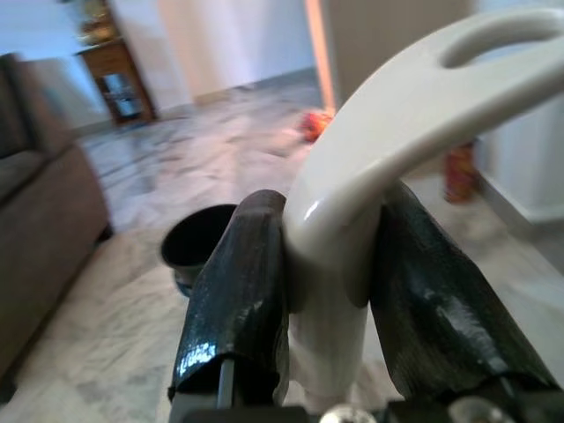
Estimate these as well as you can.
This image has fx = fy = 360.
Prompt: How far from the camera would you say point (351,260) is? Reply in plain English.
Response: Estimated at 2.7 in.

Prompt: Does point (519,73) or point (166,372) sit farther from the camera? Reply in plain English.
Response: Point (166,372) is further.

Prompt: depth of point (543,208)
Reply in plain English.
Response: It's roughly 38.0 in from the lens.

Prompt: Point (543,208) from point (542,367), distance? Reply in plain English.
Response: Approximately 43.5 in.

Prompt: Is point (536,293) nearer than 17 in to the camera or not? True or false?
Response: false

Prompt: Point (351,260) to point (519,73), how far? Reply in plain English.
Response: Around 2.2 in, point to point.

Prompt: Find the distance between point (542,367) and the camera. Reply in plain English.
Response: Maybe 3.1 in.

